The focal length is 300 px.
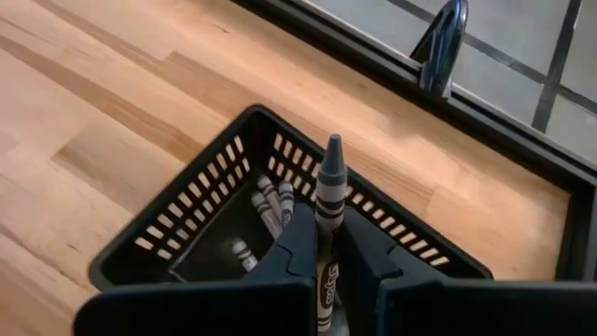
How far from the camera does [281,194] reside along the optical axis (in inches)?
7.52

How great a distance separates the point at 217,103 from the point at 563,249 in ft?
0.899

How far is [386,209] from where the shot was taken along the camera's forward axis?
159mm

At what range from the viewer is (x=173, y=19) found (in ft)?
0.802

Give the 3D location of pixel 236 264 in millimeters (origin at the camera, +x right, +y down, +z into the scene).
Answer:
(-41, 58, 181)

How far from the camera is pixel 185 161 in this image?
8.00 inches

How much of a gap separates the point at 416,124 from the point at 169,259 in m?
0.200

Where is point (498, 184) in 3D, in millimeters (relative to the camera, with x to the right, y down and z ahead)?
(150, 13, 233)

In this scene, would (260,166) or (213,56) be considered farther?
(213,56)

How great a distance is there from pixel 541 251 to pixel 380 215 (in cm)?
14.4

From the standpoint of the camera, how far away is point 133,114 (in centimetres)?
21.0

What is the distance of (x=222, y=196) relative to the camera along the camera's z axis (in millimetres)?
183

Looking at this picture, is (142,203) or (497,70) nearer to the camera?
(142,203)

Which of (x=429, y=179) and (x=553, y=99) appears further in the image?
(x=553, y=99)

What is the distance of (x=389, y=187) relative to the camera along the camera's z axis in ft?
0.718

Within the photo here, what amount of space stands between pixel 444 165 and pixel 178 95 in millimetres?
206

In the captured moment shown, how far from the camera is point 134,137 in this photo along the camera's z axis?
20.4 centimetres
